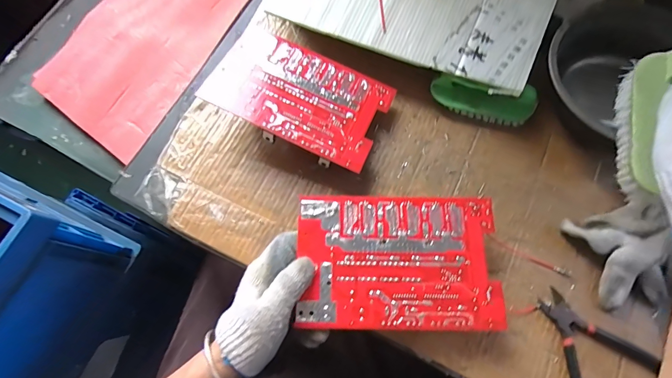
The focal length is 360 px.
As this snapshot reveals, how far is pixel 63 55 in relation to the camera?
0.588m

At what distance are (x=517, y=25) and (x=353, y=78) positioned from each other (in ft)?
0.651

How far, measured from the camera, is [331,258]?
35.4 centimetres

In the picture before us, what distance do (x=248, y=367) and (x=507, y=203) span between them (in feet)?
1.061

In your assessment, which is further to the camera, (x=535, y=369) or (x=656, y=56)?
(x=535, y=369)

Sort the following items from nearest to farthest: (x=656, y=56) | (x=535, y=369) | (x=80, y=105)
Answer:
(x=656, y=56) < (x=535, y=369) < (x=80, y=105)

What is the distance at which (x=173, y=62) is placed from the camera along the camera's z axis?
0.576 m

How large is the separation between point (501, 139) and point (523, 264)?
15.0 cm

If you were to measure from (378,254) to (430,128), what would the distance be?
0.600ft

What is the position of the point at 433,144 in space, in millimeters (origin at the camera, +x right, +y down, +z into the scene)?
(119, -55, 439)

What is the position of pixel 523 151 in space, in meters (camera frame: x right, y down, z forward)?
(0.228, -0.046, 0.435)

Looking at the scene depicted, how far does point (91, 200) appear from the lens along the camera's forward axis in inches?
34.74

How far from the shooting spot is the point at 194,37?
23.57 inches

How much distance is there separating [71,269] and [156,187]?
18.3 cm

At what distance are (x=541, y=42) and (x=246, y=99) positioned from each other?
1.119 ft

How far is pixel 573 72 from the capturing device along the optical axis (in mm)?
447

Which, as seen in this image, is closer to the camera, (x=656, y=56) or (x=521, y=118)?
(x=656, y=56)

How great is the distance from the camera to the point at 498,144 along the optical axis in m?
0.438

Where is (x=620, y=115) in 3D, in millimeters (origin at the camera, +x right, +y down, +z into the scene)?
(255, -66, 322)

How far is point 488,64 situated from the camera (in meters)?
0.412

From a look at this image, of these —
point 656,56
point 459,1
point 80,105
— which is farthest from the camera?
point 80,105

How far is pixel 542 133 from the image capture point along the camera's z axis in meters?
0.440

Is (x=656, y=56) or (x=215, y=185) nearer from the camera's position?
(x=656, y=56)
